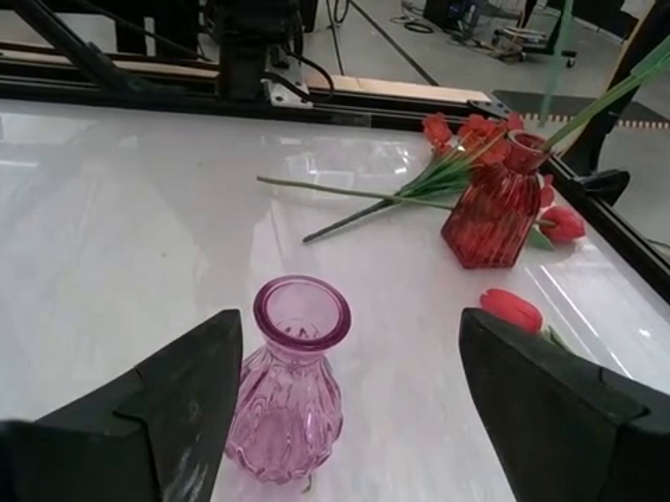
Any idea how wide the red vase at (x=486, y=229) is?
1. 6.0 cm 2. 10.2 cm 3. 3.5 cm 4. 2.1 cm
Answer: 1
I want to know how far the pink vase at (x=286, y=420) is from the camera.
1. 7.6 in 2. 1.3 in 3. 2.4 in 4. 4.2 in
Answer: 1
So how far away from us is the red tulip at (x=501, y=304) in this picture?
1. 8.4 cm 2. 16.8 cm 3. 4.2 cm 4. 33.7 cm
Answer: 4
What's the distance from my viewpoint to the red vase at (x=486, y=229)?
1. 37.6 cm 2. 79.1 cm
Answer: 1
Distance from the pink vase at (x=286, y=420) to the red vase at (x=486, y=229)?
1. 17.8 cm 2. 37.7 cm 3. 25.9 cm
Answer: 3
